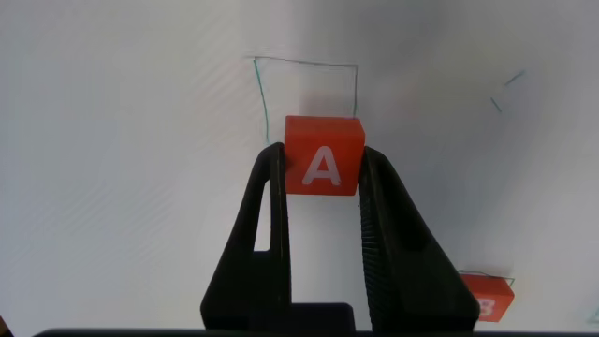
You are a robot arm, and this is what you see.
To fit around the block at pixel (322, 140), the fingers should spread 3.0 cm.
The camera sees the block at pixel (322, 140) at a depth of 11.8 cm.
